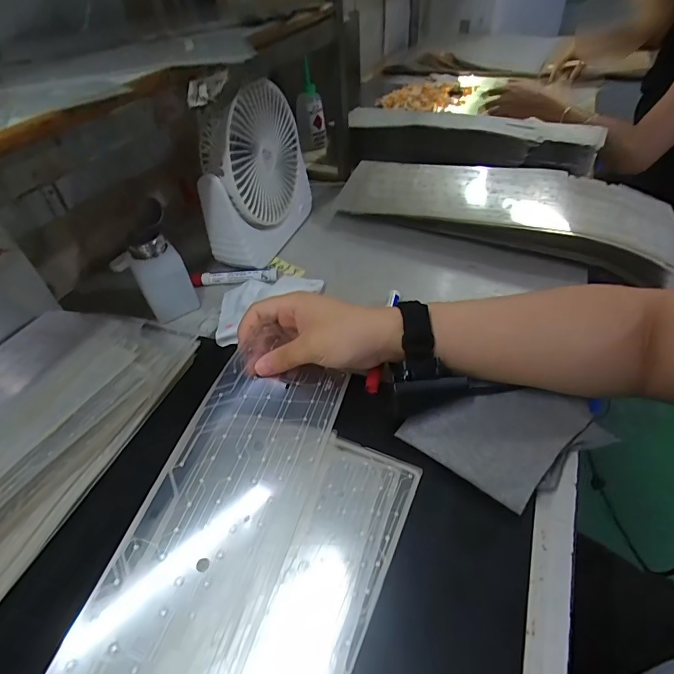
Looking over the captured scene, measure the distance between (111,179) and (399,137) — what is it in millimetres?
486

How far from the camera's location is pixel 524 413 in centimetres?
35.9

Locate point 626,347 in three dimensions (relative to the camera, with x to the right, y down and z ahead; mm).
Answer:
(238, 9, 338)

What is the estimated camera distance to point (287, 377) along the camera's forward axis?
37.7 centimetres

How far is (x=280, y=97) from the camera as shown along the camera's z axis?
0.51 metres

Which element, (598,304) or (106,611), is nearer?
(106,611)

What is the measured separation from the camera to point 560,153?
64.8cm

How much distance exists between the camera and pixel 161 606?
273 millimetres

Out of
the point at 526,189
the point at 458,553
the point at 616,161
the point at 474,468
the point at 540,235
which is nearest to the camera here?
the point at 458,553

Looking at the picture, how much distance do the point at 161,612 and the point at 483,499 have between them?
0.24 metres

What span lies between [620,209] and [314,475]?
18.93 inches

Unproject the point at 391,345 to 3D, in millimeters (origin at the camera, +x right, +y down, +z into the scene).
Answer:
(47, 7, 357)

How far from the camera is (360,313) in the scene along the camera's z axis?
1.181ft

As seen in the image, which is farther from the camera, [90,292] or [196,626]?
[90,292]

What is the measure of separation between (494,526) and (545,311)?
0.589ft

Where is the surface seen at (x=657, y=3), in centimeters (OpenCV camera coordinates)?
(69.7, -72.7, 89.5)

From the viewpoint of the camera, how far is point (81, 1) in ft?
1.70

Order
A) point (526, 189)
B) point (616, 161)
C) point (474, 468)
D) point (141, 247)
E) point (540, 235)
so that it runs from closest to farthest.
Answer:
1. point (474, 468)
2. point (141, 247)
3. point (540, 235)
4. point (526, 189)
5. point (616, 161)

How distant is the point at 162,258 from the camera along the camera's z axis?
0.47 m

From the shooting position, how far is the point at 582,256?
1.608 feet

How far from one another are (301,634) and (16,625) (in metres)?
0.40

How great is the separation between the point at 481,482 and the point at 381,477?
76 millimetres
